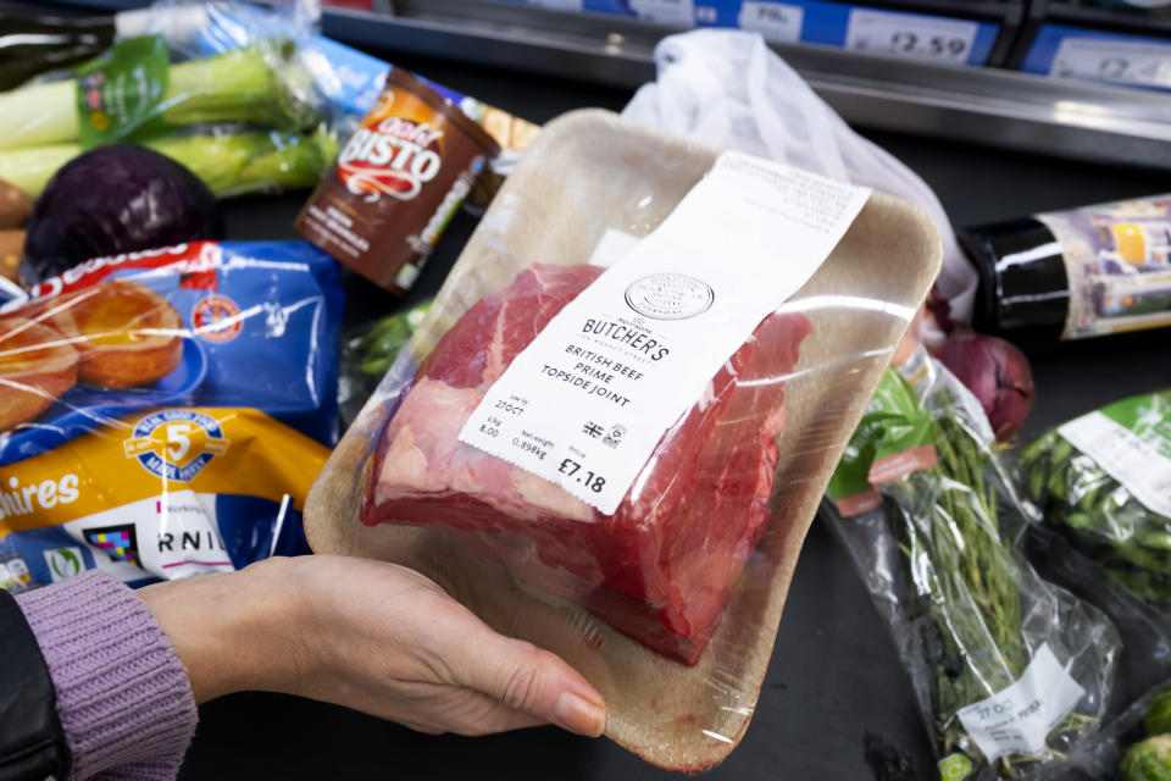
Not the length, the width: how wide is the cling-film wrapped tray? Report lengths in mm. Just the number.
Answer:
174
Not the length, the width: how wide is the raw beef joint at column 556, row 529? Report lengths in mm. Just the number.
Answer:
146
What distance is the red cabbage at column 116, row 210 from the camera at? Report lengths in mm. Just the number.
Answer:
539
Identify whichever of the raw beef joint at column 556, row 529 and the white plastic shopping bag at column 781, row 127 lies farther from the camera.
Answer:
white plastic shopping bag
